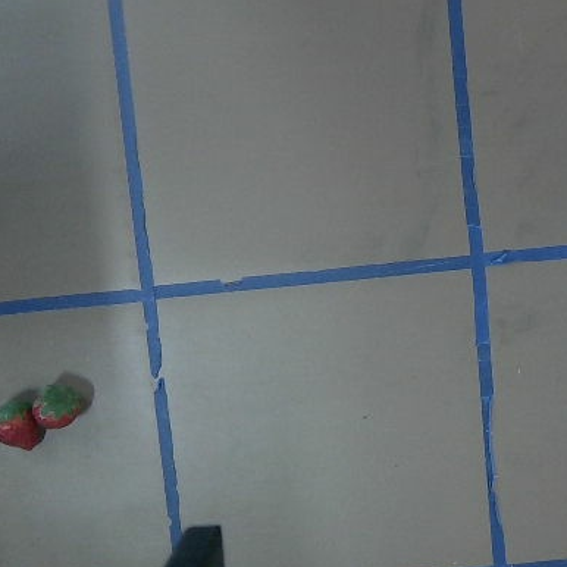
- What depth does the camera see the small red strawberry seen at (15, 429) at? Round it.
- 49 cm or so.
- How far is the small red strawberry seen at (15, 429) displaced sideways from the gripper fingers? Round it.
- Close to 27 cm left.
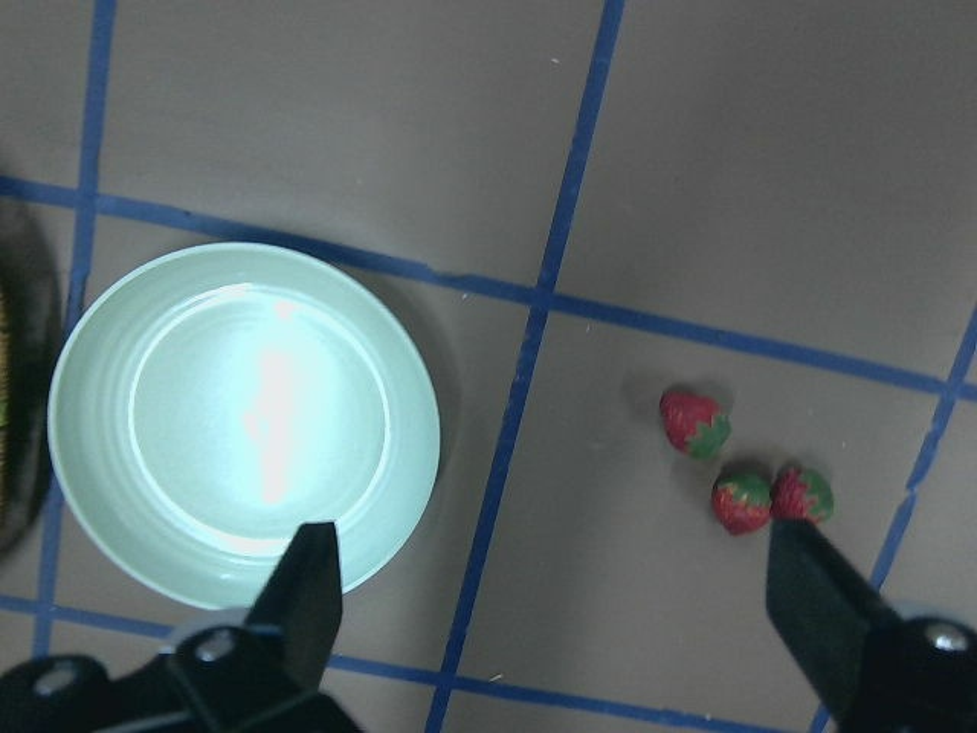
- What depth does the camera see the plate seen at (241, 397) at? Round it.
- 38 cm or so.
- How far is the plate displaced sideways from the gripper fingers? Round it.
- Close to 15 cm left.
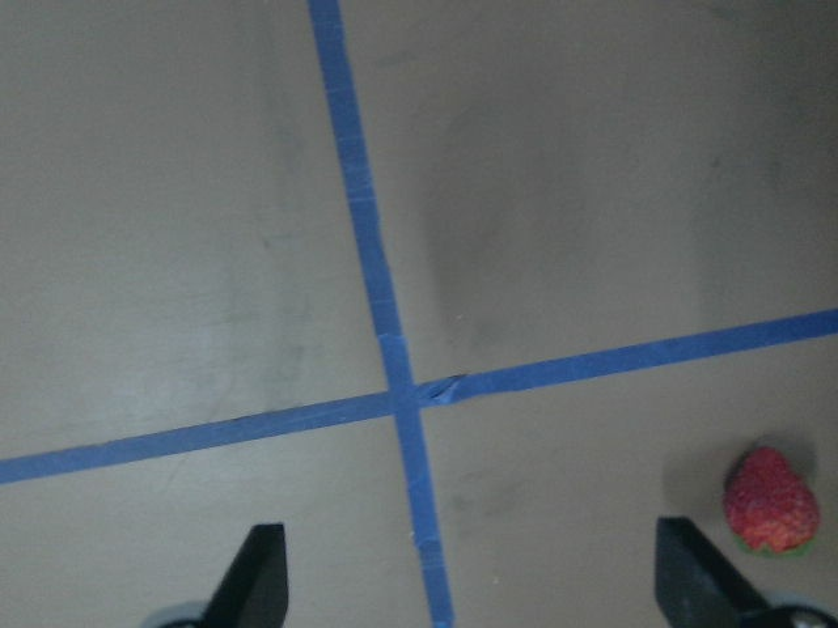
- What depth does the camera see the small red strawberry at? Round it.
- 22 cm or so.
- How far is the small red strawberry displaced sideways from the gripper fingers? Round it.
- Close to 12 cm right.
